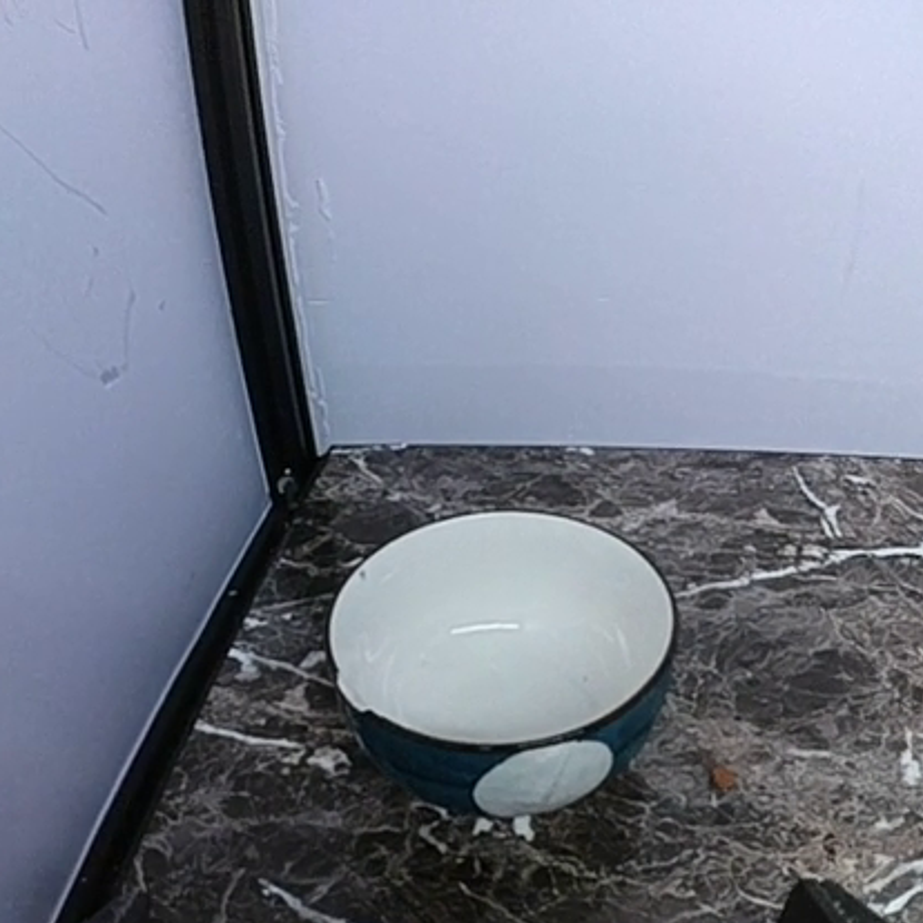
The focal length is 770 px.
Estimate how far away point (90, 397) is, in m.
0.300
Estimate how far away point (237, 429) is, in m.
0.448
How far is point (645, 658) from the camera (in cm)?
23.7
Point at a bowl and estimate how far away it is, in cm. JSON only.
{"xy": [502, 643], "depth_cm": 28.1}
